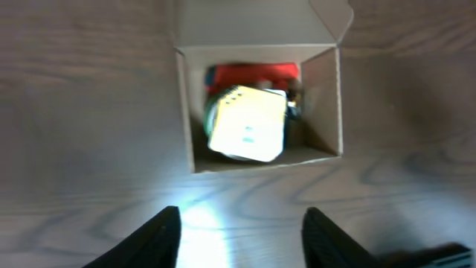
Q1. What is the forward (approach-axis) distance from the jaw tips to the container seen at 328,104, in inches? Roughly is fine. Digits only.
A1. 9

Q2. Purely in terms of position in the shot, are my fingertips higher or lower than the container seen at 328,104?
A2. lower

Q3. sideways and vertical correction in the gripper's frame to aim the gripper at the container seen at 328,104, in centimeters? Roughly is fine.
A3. right: 12 and down: 3

